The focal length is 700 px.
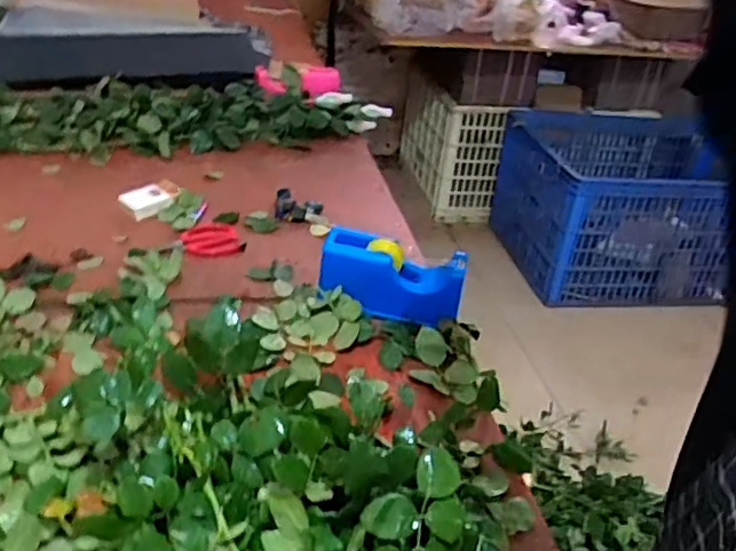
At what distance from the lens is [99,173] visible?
1.353m

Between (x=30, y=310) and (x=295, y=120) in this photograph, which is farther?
(x=295, y=120)

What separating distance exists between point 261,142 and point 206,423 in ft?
3.279

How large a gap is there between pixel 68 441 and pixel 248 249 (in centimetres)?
50.3

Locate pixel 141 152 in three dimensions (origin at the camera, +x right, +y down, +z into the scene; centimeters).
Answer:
(-46.8, -25.4, 145.7)

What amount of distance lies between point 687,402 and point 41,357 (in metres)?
2.290

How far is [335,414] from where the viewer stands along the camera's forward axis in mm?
703

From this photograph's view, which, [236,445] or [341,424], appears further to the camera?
[341,424]

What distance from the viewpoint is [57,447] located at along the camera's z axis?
70.6cm

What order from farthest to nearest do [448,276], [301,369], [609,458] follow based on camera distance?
[609,458], [448,276], [301,369]

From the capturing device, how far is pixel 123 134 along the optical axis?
1497mm

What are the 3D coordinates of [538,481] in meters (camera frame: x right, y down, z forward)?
(0.445, 0.539, 1.806)

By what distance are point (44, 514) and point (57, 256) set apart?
0.590m

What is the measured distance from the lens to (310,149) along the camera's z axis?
1.665 meters

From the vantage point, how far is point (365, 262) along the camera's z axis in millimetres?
956

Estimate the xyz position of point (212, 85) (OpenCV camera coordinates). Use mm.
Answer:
(-382, -468, 1724)

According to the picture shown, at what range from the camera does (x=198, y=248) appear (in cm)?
111.5

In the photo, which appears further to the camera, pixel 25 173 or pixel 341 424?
pixel 25 173

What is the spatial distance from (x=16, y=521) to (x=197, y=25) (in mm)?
1910

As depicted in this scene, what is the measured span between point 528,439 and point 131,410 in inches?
60.70

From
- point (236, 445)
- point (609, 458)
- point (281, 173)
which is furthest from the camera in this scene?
point (609, 458)

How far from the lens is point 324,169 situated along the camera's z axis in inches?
62.64

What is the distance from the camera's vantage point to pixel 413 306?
0.976 m
